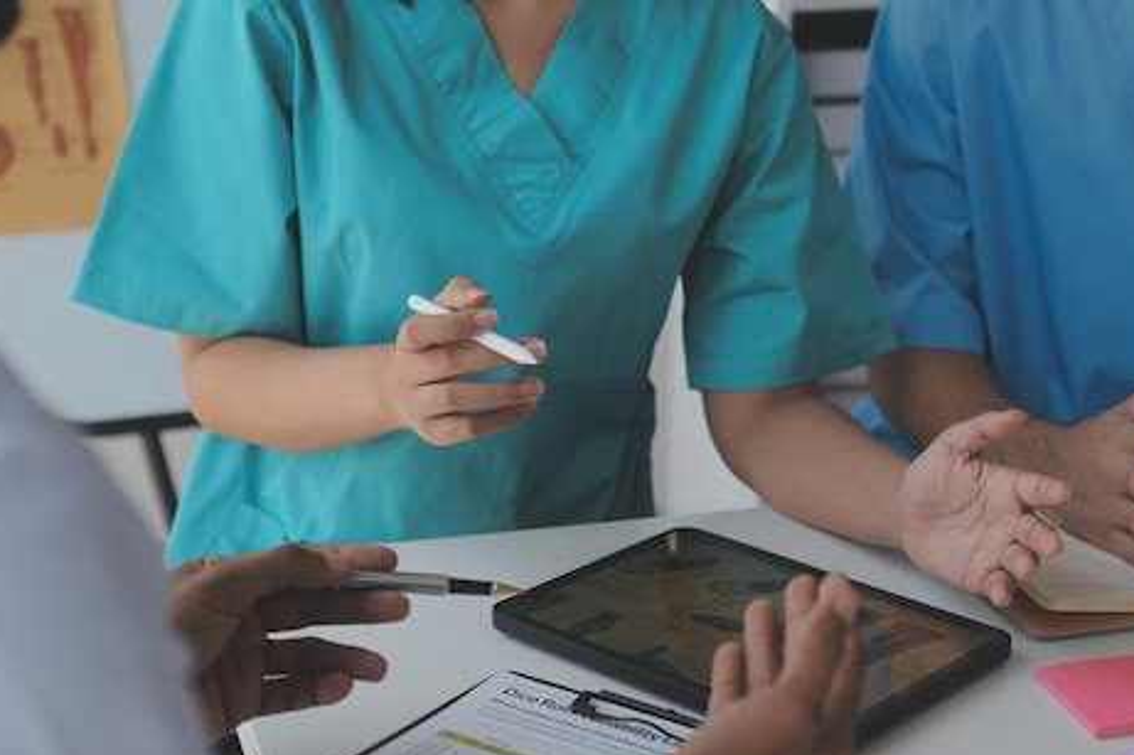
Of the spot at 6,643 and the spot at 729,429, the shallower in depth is the spot at 6,643.
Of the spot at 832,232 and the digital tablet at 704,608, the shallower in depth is the digital tablet at 704,608.
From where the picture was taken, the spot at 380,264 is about 1.29 meters away.
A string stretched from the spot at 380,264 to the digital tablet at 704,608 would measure 0.28 meters.
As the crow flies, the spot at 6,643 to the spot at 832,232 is 0.80 meters.
